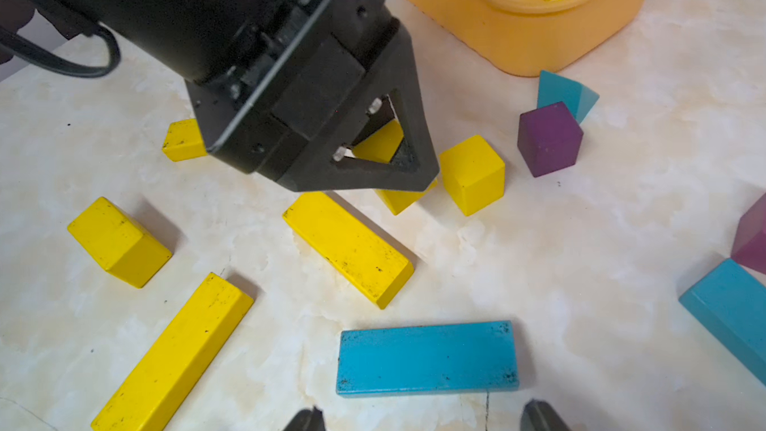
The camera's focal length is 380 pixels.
From the viewpoint of someone looking back toward the camera, is the long bar @ (x=173, y=365) on their left or right?
right
If a pan meant to centre the orange-yellow tub @ (x=528, y=25) went the wrong way, which edge of the view would the orange-yellow tub @ (x=528, y=25) drift toward, left or right?
right
Is pulling the loose yellow cube @ (x=472, y=173) to the left in the photo a way to move it away from the small block @ (x=119, y=240)?
no
Would lifting the small block @ (x=119, y=240) straight up in the picture leave it on the left side of the image?
yes
